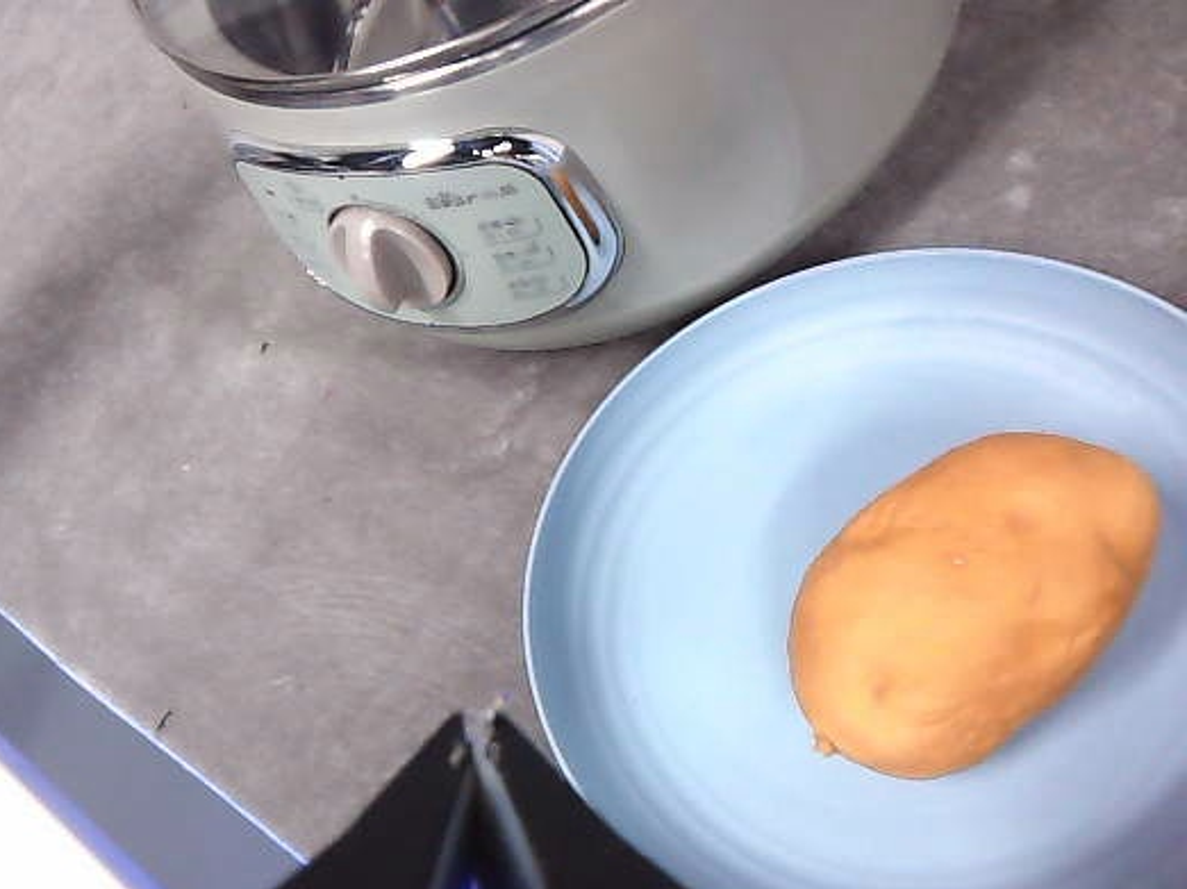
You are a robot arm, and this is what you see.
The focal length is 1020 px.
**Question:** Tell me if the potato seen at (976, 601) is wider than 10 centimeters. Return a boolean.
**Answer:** false

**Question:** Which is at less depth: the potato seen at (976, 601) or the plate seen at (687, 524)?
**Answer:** potato

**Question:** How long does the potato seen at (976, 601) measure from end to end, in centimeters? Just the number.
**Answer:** 9.2

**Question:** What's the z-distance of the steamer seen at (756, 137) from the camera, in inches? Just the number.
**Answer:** 10.9

